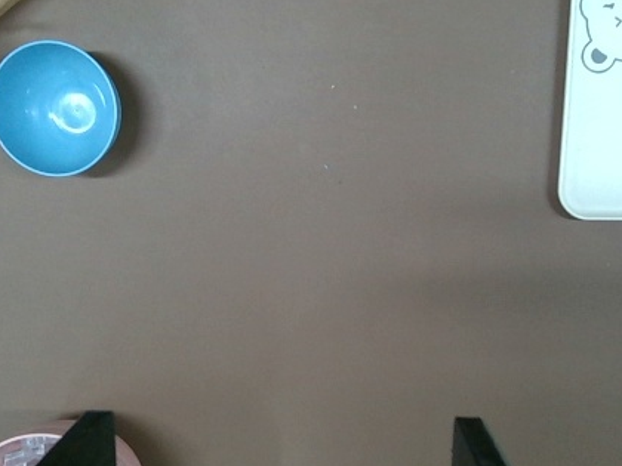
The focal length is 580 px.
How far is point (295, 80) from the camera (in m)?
0.61
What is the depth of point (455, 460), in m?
0.14
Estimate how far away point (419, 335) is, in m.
0.65
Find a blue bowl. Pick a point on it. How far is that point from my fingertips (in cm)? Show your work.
Where the fingertips would meet: at (285, 446), depth ≈ 16.4 cm
Blue bowl: at (52, 96), depth ≈ 60.8 cm
Ahead = object depth - fingertip depth = 60.8 - 16.4 = 44.4 cm
Right of the fingertips ≈ -27.6 cm
Down from the fingertips ≈ -20.4 cm
Total distance = √(ahead² + right² + down²) = √(44.4² + (-27.6)² + (-20.4)²) = 56.1 cm
